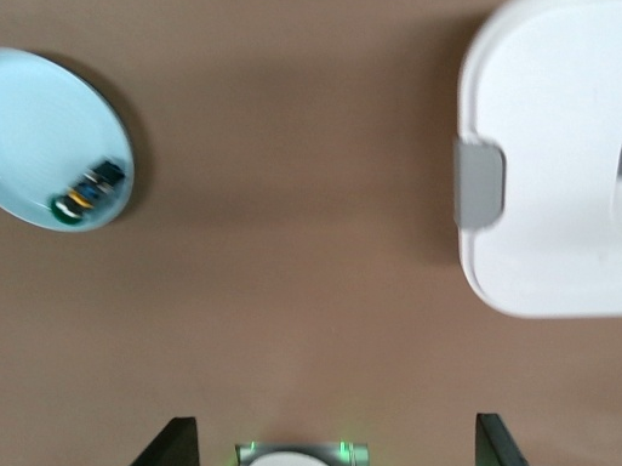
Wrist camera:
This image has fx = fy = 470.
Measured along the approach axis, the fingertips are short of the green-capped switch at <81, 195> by 12.4 inches.
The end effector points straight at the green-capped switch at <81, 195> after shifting 11.1 inches to the left and 3.4 inches up.
